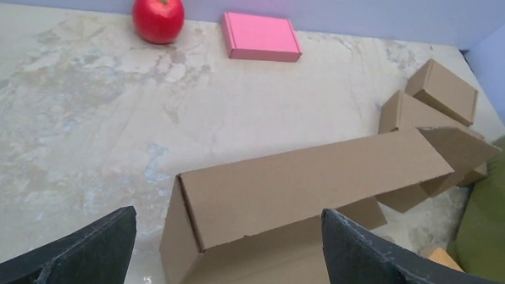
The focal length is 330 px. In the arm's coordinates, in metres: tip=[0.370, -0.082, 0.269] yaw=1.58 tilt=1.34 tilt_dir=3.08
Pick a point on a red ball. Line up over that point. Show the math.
Red ball: pixel (158, 8)
Where the gripper would land: (190, 257)
Error right in the image ≈ -0.057 m
Error up in the image ≈ 0.354 m
Image right, in the arm's axes = (cos(yaw), sin(yaw)) = (cos(1.58), sin(1.58)) = (-0.009, 1.000)
Image up, in the arm's axes = (-sin(yaw), cos(yaw)) = (-1.000, -0.009)
Move = error right × image right + error up × image up = -0.057 × (-0.009, 1.000) + 0.354 × (-1.000, -0.009) = (-0.353, -0.060) m
Target = tip + move = (0.370, -0.082) + (-0.353, -0.060) = (0.017, -0.142) m
Length of the move = √((-0.353)² + (-0.060)²) = 0.358 m
Lined up before the move (within 0.02 m)? 0.358 ≥ 0.02, so no
